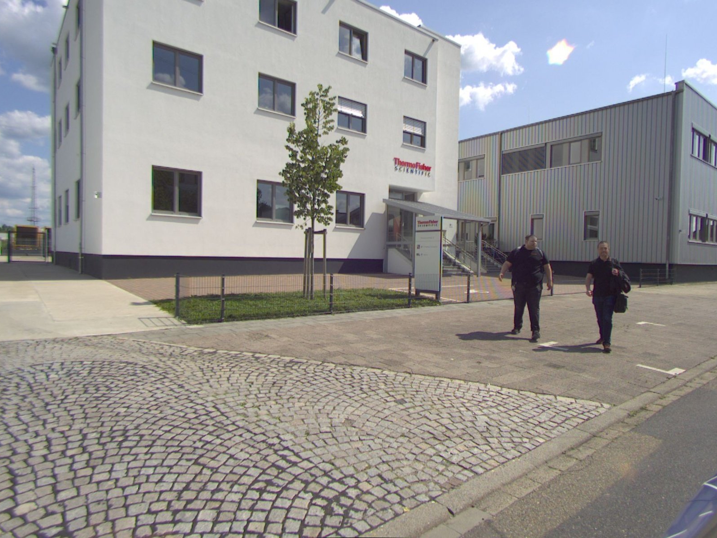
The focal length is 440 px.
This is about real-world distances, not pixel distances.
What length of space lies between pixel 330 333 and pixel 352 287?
8061mm

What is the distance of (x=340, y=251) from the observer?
22162mm

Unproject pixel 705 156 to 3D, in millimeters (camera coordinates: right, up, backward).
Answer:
(21320, 6675, -27158)

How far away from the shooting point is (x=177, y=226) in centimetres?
1728

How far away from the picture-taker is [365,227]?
2308 cm

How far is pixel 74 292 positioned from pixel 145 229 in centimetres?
502

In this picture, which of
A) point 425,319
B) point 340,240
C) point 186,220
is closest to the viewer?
point 425,319

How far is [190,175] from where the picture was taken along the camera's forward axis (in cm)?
2135

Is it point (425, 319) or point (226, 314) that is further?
point (425, 319)

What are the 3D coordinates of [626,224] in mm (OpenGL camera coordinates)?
(16188, 2580, -26723)

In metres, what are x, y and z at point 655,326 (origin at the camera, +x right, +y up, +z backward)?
(6.74, -1.25, -10.06)

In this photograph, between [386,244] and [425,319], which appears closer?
[425,319]

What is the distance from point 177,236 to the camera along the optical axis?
681 inches

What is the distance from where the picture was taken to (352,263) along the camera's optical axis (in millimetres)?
22722

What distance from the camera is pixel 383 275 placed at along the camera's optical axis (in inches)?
833

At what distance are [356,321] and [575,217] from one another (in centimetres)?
2497

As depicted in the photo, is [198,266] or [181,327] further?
[198,266]

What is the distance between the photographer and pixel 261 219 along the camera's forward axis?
64.4ft

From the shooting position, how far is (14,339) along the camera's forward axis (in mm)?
6636

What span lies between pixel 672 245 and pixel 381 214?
16382 mm

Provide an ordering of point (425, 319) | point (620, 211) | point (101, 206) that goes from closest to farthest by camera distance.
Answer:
point (425, 319), point (101, 206), point (620, 211)

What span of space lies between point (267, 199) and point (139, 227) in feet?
22.0

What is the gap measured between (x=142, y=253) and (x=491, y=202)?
2572 centimetres
